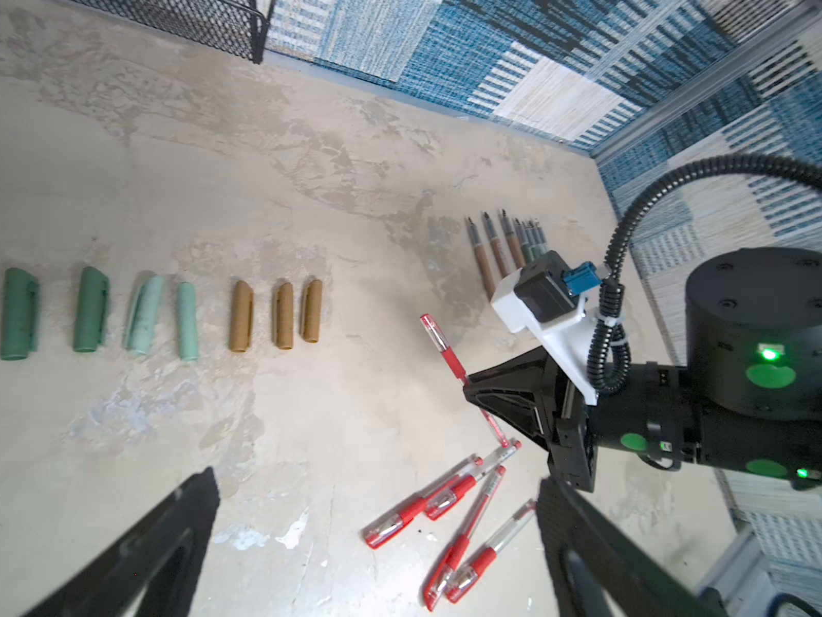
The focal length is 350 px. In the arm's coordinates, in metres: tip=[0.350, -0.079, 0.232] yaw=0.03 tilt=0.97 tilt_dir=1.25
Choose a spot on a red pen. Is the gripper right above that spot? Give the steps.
Red pen: pixel (455, 551)
Spot straight below the gripper: (246, 476)
Offset right in the image ≈ 0.199 m
Offset up in the image ≈ -0.064 m
Image right, in the arm's axes = (cos(yaw), sin(yaw)) = (cos(0.03), sin(0.03)) = (1.000, 0.030)
Image up, in the arm's axes = (-sin(yaw), cos(yaw)) = (-0.030, 1.000)
Move = offset right * image right + offset up * image up = 0.199 * (1.000, 0.030) + (-0.064) * (-0.030, 1.000) = (0.201, -0.058) m
Target = tip + move = (0.350, -0.079) + (0.201, -0.058) = (0.551, -0.137) m
Distance to move = sqrt(0.201^2 + (-0.058)^2) = 0.209 m
Lined up (within 0.02 m)? 0.209 >= 0.02, so no
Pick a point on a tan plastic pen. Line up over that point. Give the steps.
Tan plastic pen: pixel (472, 230)
Spot straight below the gripper: (246, 476)
Offset right in the image ≈ 0.264 m
Offset up in the image ≈ 0.290 m
Image right, in the arm's axes = (cos(yaw), sin(yaw)) = (cos(0.03), sin(0.03)) = (1.000, 0.030)
Image up, in the arm's axes = (-sin(yaw), cos(yaw)) = (-0.030, 1.000)
Move = offset right * image right + offset up * image up = 0.264 * (1.000, 0.030) + 0.290 * (-0.030, 1.000) = (0.255, 0.298) m
Target = tip + move = (0.350, -0.079) + (0.255, 0.298) = (0.605, 0.219) m
Distance to move = sqrt(0.255^2 + 0.298^2) = 0.392 m
Lined up already (within 0.02 m)? 0.392 >= 0.02, so no
